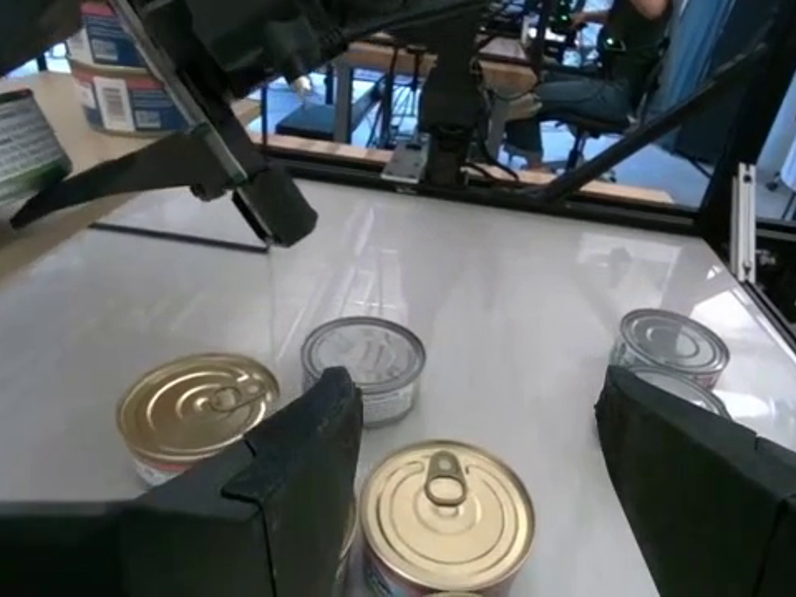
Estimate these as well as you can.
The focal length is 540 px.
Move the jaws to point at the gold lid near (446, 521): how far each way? 2 millimetres to the left, then 132 millimetres down
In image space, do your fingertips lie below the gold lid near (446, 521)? no
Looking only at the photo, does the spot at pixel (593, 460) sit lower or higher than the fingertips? lower
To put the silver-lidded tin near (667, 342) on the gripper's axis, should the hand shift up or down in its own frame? down
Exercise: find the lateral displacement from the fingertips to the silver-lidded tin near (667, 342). 181 millimetres to the right
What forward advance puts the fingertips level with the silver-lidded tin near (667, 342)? 297 millimetres
